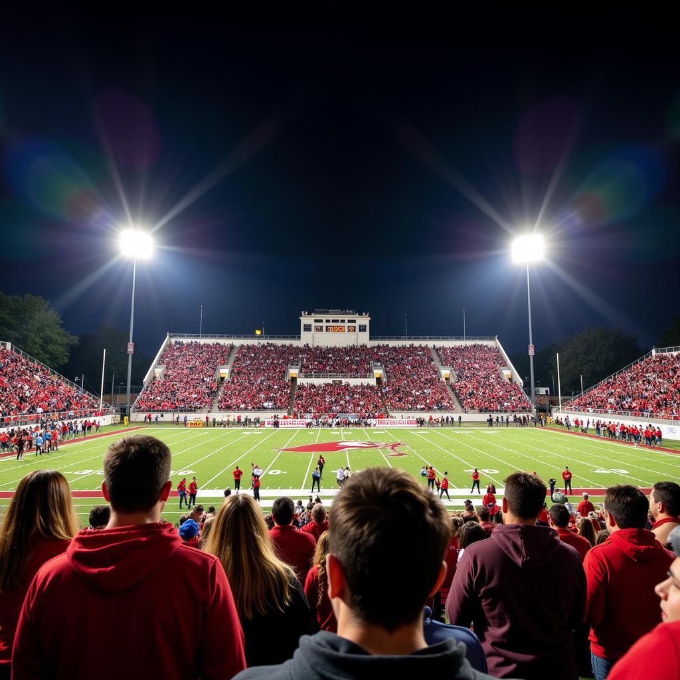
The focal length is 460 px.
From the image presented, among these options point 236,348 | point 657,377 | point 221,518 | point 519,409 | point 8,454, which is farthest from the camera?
point 236,348

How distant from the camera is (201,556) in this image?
222 centimetres

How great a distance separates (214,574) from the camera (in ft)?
7.27

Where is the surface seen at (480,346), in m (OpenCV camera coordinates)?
(23.33, 1.05, 75.69)

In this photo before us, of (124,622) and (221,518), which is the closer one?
(124,622)

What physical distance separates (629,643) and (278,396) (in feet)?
188

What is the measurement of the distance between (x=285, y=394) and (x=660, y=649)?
2354 inches

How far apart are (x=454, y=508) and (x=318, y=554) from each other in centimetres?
1351

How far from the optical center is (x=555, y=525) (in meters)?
6.32

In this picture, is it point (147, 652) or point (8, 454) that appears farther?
point (8, 454)

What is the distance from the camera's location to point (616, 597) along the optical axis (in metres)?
3.52

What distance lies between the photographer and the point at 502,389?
63.2 meters

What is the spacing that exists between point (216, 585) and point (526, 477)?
2.56 metres

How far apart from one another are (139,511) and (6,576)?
5.13 ft

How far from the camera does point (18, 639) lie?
6.94 ft

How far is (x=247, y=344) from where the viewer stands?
73.9 m

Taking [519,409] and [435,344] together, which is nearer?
[519,409]

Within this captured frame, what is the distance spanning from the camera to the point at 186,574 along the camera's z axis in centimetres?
215

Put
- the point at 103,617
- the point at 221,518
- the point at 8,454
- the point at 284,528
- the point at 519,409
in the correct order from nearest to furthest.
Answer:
the point at 103,617
the point at 221,518
the point at 284,528
the point at 8,454
the point at 519,409

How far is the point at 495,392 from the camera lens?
205 ft

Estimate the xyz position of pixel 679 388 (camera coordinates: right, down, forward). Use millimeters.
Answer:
(30425, 4312, 40812)

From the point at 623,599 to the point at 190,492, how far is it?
15148 millimetres

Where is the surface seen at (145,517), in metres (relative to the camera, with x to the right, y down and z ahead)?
(-1.02, 0.93, 2.38)
